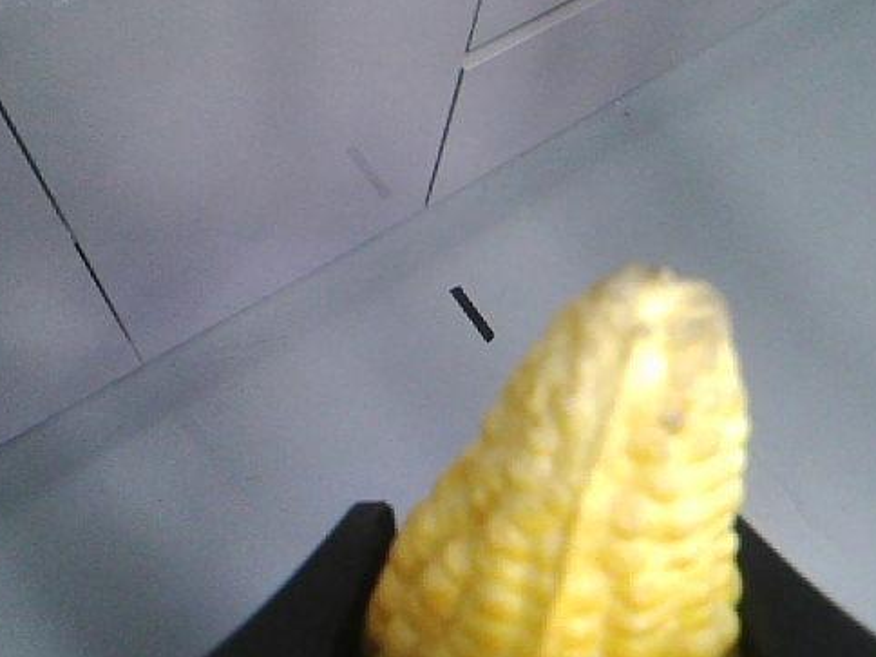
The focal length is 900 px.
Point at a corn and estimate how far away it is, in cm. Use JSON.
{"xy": [554, 618], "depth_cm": 8.6}
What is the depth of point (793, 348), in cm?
141.7
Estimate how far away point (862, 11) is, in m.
1.73
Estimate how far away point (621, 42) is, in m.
1.16
